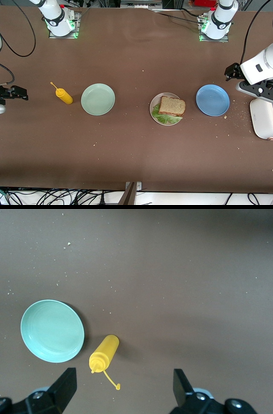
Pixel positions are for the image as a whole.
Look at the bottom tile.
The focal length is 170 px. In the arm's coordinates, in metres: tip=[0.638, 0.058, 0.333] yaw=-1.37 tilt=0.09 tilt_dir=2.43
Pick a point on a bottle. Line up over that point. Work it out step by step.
Bottle: pixel (104, 353)
Going straight down, the gripper lands at: (140, 313)
Error right in the image: about -0.080 m
Error up in the image: about -0.074 m
Image right, in the arm's axes = (cos(yaw), sin(yaw)) = (cos(-1.37), sin(-1.37)) = (0.199, -0.980)
Image up, in the arm's axes = (-sin(yaw), cos(yaw)) = (0.980, 0.199)
Move = error right * image right + error up * image up = -0.080 * (0.199, -0.980) + (-0.074) * (0.980, 0.199) = (-0.088, 0.064) m
New position = tip + move = (0.638, 0.058) + (-0.088, 0.064) = (0.550, 0.122) m
Length of the move = sqrt((-0.088)^2 + 0.064^2) = 0.109 m
Lined up before the move (within 0.02 m)? 0.109 >= 0.02, so no
